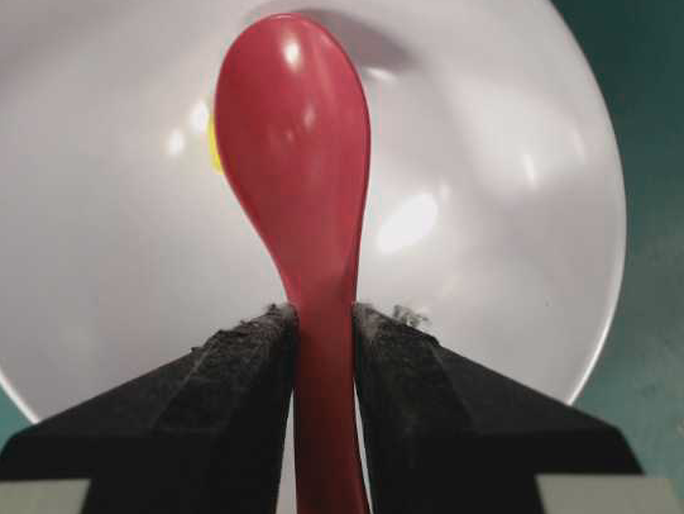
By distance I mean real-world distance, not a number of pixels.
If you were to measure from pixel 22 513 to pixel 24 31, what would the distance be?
5.07 inches

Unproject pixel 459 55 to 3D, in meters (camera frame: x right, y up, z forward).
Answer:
(0.027, 0.046, 0.189)

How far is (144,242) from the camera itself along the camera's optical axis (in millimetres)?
219

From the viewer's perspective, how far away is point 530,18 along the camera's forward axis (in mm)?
158

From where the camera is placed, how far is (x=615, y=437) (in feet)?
0.270

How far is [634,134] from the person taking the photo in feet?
0.726

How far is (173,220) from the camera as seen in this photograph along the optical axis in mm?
223

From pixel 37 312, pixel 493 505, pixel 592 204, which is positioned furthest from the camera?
pixel 37 312

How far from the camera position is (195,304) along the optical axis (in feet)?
0.735

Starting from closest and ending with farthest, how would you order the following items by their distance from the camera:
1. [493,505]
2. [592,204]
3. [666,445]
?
[493,505] → [592,204] → [666,445]

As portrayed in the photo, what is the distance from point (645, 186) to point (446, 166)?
0.058m

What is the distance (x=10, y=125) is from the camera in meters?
0.187

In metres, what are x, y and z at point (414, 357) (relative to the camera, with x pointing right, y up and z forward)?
(0.010, -0.014, 0.115)

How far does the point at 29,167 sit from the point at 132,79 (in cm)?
3.3

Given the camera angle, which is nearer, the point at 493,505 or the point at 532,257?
the point at 493,505

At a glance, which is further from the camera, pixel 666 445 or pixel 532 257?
pixel 666 445

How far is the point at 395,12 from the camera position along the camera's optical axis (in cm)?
18.9

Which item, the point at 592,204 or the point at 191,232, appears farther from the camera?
the point at 191,232

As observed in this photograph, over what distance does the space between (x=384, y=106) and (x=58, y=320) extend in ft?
0.320

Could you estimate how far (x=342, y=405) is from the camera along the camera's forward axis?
0.158 m

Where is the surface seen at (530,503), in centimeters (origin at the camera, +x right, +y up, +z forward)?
(1.7, -2.2, 7.4)

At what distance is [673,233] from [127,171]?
0.150m
